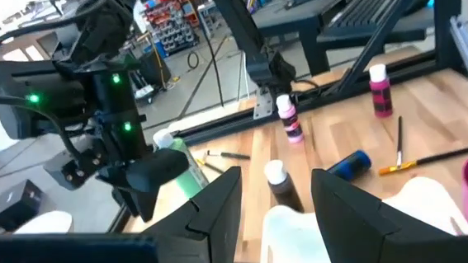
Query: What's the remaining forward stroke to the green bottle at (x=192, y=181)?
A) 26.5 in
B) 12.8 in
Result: B) 12.8 in
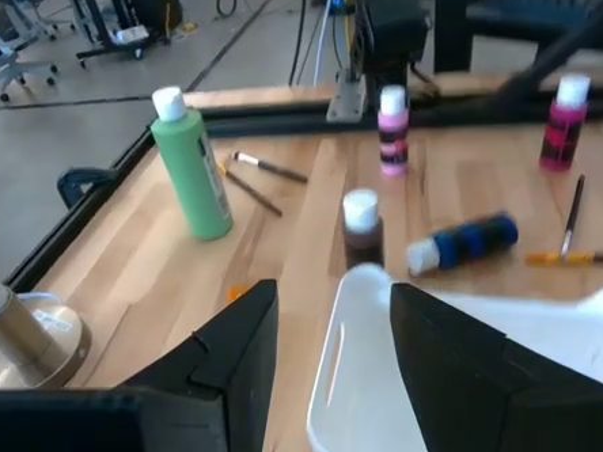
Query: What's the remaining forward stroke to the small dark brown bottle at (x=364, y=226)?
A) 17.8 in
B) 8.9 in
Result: B) 8.9 in
